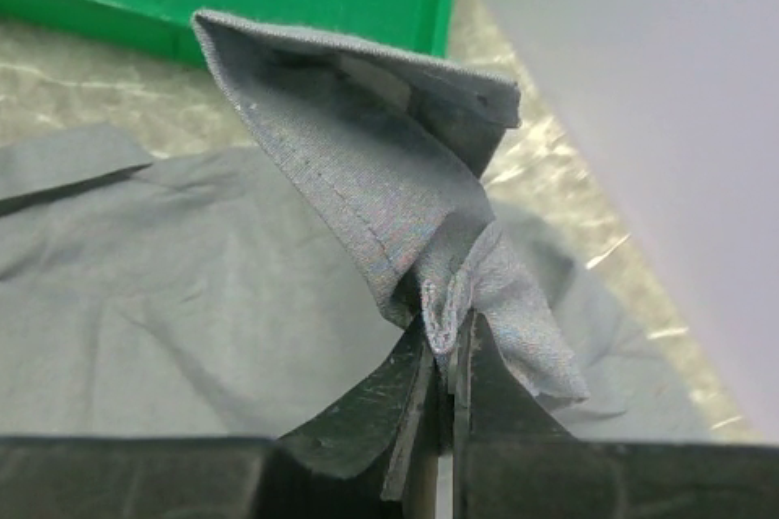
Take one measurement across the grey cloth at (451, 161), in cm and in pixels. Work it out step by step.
Physical span ≈ 4.1 cm
Edges: (343, 240), (516, 115)
Apparent span = √((516 − 343)² + (240 − 115)²) = 213 px
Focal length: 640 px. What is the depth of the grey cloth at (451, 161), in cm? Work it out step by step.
Distance from the camera = focal length × physical span ÷ apparent span = 640 × 4.1 ÷ 213 = 12.3 cm
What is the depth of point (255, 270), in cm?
42.6
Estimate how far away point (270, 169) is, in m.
0.45
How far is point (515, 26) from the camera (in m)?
0.57
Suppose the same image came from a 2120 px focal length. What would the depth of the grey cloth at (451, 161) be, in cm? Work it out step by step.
Distance from the camera = focal length × physical span ÷ apparent span = 2120 × 4.1 ÷ 213 = 40.8 cm
